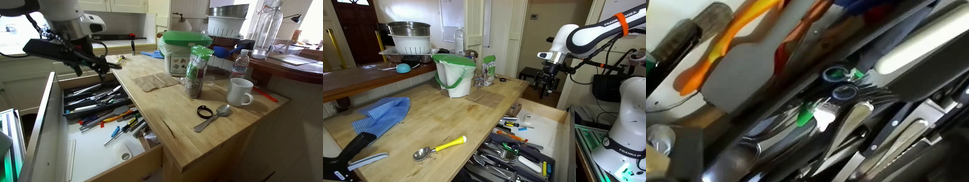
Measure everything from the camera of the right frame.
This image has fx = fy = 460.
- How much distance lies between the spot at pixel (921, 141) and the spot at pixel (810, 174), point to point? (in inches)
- 5.4 inches
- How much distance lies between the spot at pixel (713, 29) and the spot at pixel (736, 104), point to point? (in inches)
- 3.4 inches
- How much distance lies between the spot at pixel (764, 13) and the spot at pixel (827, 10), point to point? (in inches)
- 2.4 inches
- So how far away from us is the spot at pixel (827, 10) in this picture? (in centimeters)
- 44.4 centimeters
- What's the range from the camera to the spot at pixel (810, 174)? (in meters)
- 0.562 meters
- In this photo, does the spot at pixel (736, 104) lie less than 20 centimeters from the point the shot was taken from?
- No
